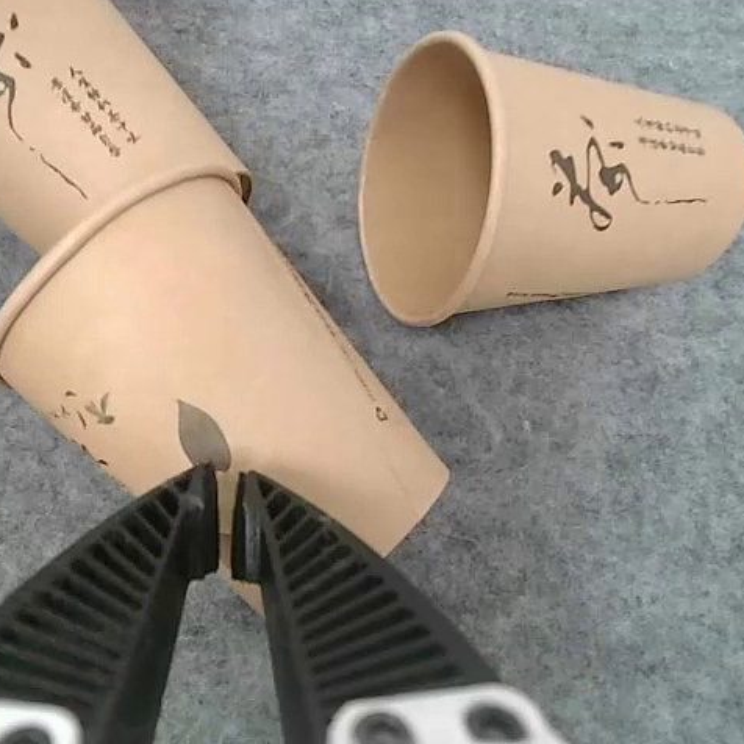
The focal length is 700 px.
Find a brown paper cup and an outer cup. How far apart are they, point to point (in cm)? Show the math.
Brown paper cup: pixel (166, 336), depth ≈ 14.8 cm
Outer cup: pixel (524, 182), depth ≈ 15.1 cm
Difference in the image plane ≈ 8.3 cm
Depth difference = 15.1 − 14.8 = 0.3 cm
Distance = √(difference in the image plane² + depth difference²) = √(8.3² + 0.3²) = 8.3 cm
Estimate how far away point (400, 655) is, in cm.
8.5
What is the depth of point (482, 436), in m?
0.20
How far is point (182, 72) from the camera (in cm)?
24.2
